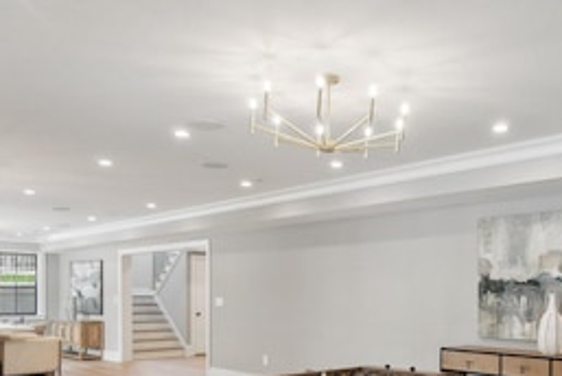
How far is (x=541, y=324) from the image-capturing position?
492 cm

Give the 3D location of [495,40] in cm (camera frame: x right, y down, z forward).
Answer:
(107, -73, 308)

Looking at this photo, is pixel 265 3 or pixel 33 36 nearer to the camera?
pixel 265 3

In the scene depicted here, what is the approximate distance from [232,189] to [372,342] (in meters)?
2.43

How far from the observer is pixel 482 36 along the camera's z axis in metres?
3.05

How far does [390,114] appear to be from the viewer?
4.36 meters

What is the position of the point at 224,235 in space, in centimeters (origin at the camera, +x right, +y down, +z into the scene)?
(-79, 75, 967)

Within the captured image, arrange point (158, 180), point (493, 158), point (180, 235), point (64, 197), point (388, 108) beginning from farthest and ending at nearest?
1. point (180, 235)
2. point (64, 197)
3. point (158, 180)
4. point (493, 158)
5. point (388, 108)

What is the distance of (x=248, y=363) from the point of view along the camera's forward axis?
8.88 metres

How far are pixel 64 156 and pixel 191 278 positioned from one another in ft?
25.8

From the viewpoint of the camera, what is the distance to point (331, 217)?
7285mm

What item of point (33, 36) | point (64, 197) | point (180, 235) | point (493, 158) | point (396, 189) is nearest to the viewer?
point (33, 36)

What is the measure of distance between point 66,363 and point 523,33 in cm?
1093

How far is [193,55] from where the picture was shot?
355 cm

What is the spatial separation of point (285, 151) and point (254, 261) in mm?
3680

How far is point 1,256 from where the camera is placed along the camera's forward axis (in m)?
14.7

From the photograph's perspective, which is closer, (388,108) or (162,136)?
(388,108)

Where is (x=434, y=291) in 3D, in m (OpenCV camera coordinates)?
(1.60, 1.08, 6.23)

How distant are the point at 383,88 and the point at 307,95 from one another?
499mm

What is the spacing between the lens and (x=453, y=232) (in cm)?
610

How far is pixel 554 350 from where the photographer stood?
15.5ft

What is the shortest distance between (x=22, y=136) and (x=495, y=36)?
3.94 metres

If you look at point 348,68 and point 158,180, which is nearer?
point 348,68
